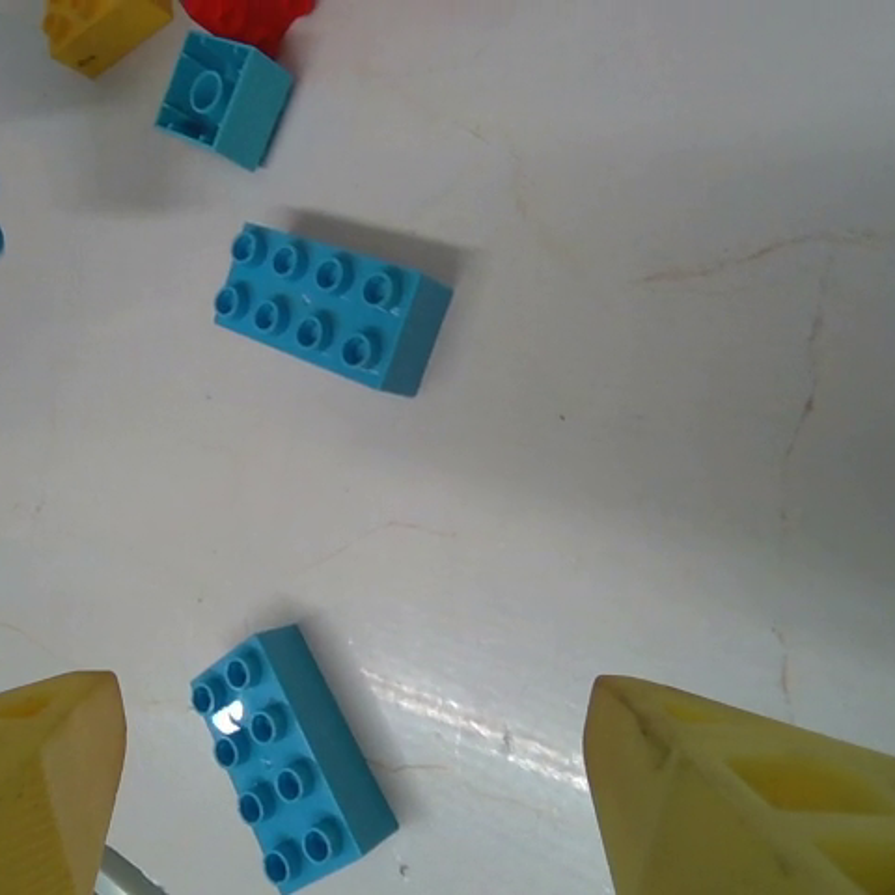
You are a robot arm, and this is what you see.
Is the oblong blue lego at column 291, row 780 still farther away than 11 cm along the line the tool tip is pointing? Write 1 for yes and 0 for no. 0
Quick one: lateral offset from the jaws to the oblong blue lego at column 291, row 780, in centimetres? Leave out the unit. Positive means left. +1.6
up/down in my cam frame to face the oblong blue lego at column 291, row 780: down
